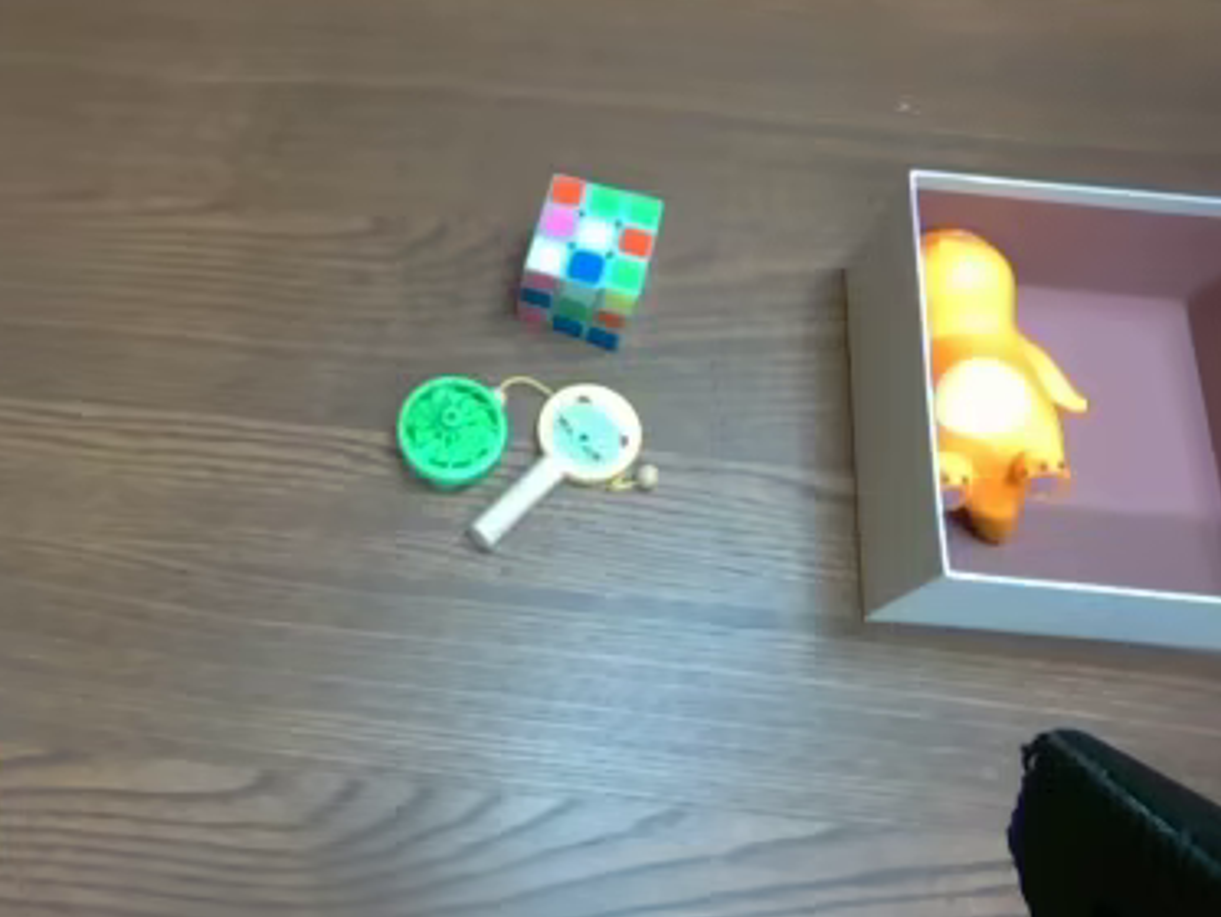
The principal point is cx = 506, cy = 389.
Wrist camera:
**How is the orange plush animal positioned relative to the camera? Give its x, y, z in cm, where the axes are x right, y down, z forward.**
(22.0, -0.2, 47.2)

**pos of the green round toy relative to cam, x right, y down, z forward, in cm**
(-2.5, 1.3, 50.6)

